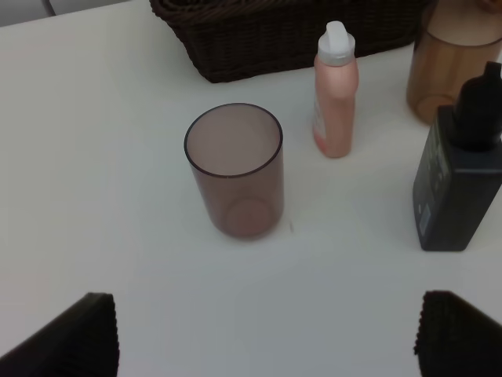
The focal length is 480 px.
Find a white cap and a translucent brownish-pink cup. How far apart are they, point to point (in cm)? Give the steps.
White cap: at (337, 43), depth ≈ 36.4 cm
Translucent brownish-pink cup: at (234, 140), depth ≈ 38.1 cm
Offset across the image ≈ 10.7 cm
Depth offset = 38.1 − 36.4 = 1.7 cm
Distance = √(offset across the image² + depth offset²) = √(10.7² + 1.7²) = 10.8 cm
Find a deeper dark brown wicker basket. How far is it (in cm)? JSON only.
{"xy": [236, 39], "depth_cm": 46.7}
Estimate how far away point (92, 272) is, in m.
0.400
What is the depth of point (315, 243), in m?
0.407
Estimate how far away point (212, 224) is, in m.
0.420
